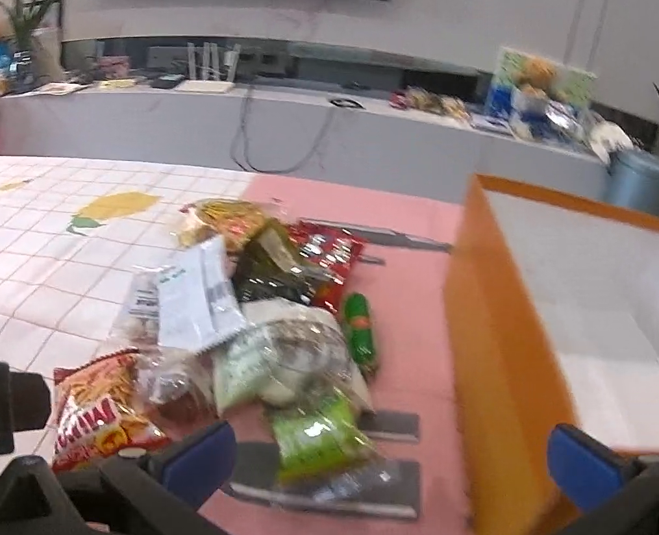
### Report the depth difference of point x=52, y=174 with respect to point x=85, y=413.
15.5 inches.

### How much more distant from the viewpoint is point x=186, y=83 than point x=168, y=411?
56.2 inches.

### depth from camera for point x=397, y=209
23.6 inches.

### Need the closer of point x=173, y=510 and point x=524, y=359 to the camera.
Point x=173, y=510.

